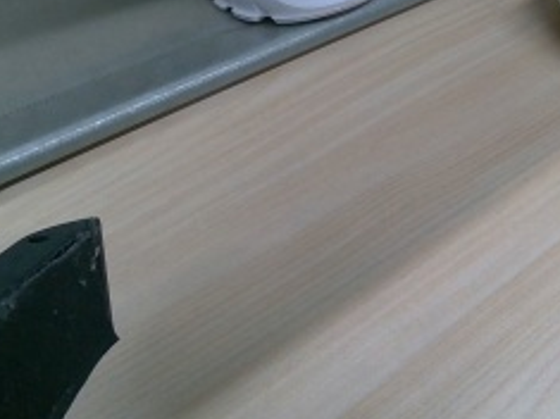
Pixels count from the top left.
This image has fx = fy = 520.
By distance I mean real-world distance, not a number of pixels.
Calculate the distance from the spot at pixel (36, 305) to the spot at pixel (179, 308). Answer in a sentence.
=> That's roughly 9.5 cm.
What is the distance between the spot at pixel (361, 310) and the spot at pixel (484, 320), measured point to point? Tell me briefly.
=> Around 4.2 cm, point to point.
The spot at pixel (344, 282) and the spot at pixel (437, 163): distance? Tell me briefly.
=> approx 6.8 cm
Let me know the depth of the spot at pixel (36, 305). Tell me briefly.
=> Around 7.4 cm.
Estimate the camera's range to the spot at pixel (484, 320). Answer in a sentence.
=> The depth is 17.0 cm.
Let me know the depth of the spot at pixel (344, 282). Tell me briefly.
=> Maybe 17.6 cm.
Please report the distance between the lens and the spot at pixel (198, 22). Tell me briefly.
=> Roughly 24.0 cm from the viewpoint.
